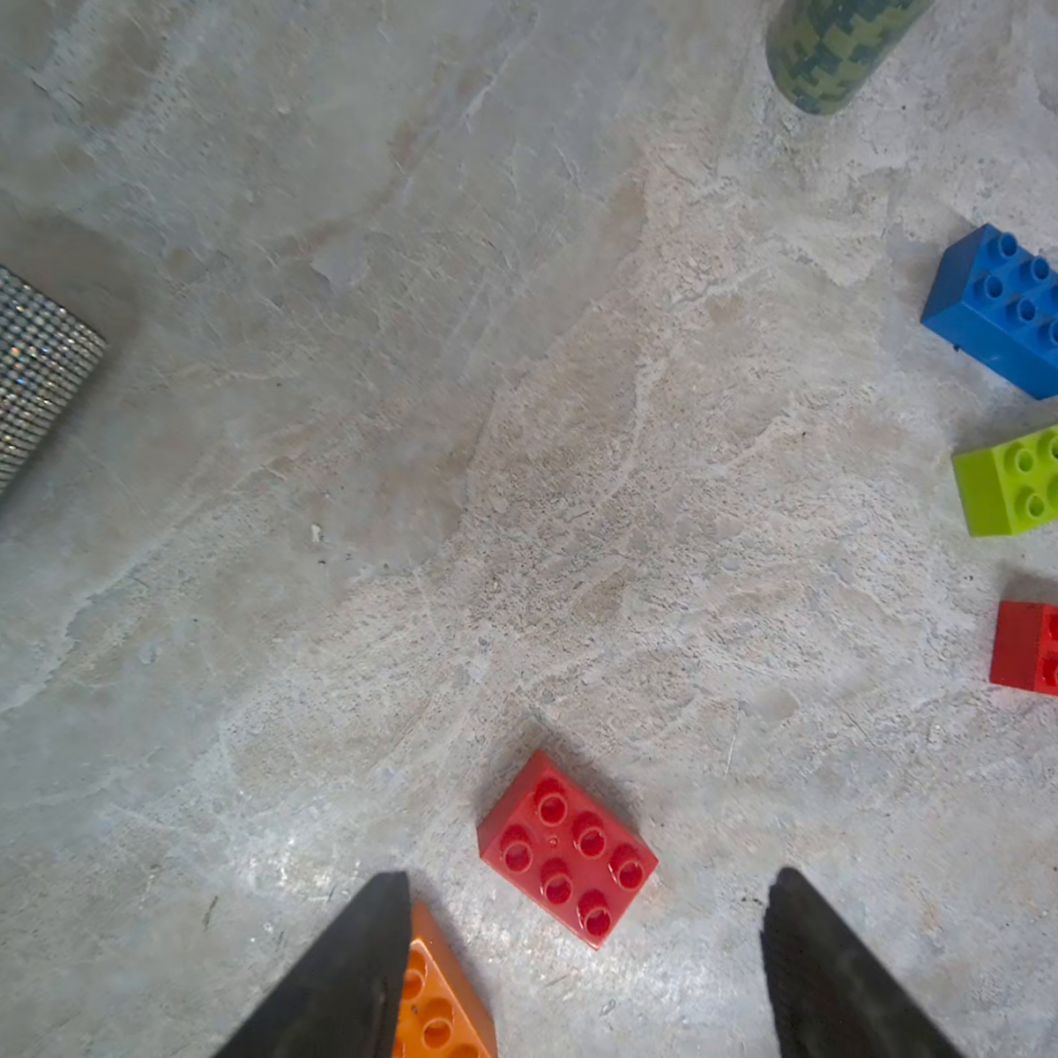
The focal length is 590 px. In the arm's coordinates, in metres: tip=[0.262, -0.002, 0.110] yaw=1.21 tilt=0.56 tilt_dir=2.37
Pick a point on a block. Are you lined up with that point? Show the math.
Block: at (555, 843)
Where the gripper would land: (514, 734)
Offset right in the image ≈ 0.011 m
Offset up in the image ≈ -0.026 m
Image right, in the arm's axes = (cos(yaw), sin(yaw)) = (cos(1.21), sin(1.21)) = (0.353, 0.936)
Image up, in the arm's axes = (-sin(yaw), cos(yaw)) = (-0.936, 0.353)
Move = offset right × image right + offset up × image up = 0.011 × (0.353, 0.936) + (-0.026) × (-0.936, 0.353) = (0.028, 0.001) m
New position = tip + move = (0.262, -0.002) + (0.028, 0.001) = (0.290, -0.001) m
Length of the move = √(0.028² + 0.001²) = 0.028 m
Lined up (within 0.02 m)? 0.028 ≥ 0.02, so no
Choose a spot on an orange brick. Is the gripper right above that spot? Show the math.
Orange brick: at (444, 1019)
Where the gripper would land: (514, 734)
Offset right in the image ≈ -0.021 m
Offset up in the image ≈ -0.070 m
Image right, in the arm's axes = (cos(yaw), sin(yaw)) = (cos(1.21), sin(1.21)) = (0.353, 0.936)
Image up, in the arm's axes = (-sin(yaw), cos(yaw)) = (-0.936, 0.353)
Move = offset right × image right + offset up × image up = -0.021 × (0.353, 0.936) + (-0.070) × (-0.936, 0.353) = (0.058, -0.044) m
New position = tip + move = (0.262, -0.002) + (0.058, -0.044) = (0.320, -0.046) m
Length of the move = √(0.058² + (-0.044)²) = 0.073 m
Lined up (within 0.02 m)? 0.073 ≥ 0.02, so no
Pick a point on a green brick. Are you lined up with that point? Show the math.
Green brick: at (1044, 475)
Where the gripper would land: (514, 734)
Offset right in the image ≈ 0.192 m
Offset up in the image ≈ 0.082 m
Image right, in the arm's axes = (cos(yaw), sin(yaw)) = (cos(1.21), sin(1.21)) = (0.353, 0.936)
Image up, in the arm's axes = (-sin(yaw), cos(yaw)) = (-0.936, 0.353)
Move = offset right × image right + offset up × image up = 0.192 × (0.353, 0.936) + 0.082 × (-0.936, 0.353) = (-0.009, 0.209) m
New position = tip + move = (0.262, -0.002) + (-0.009, 0.209) = (0.253, 0.207) m
Length of the move = √((-0.009)² + 0.209²) = 0.209 m
Lined up (within 0.02 m)? 0.209 ≥ 0.02, so no
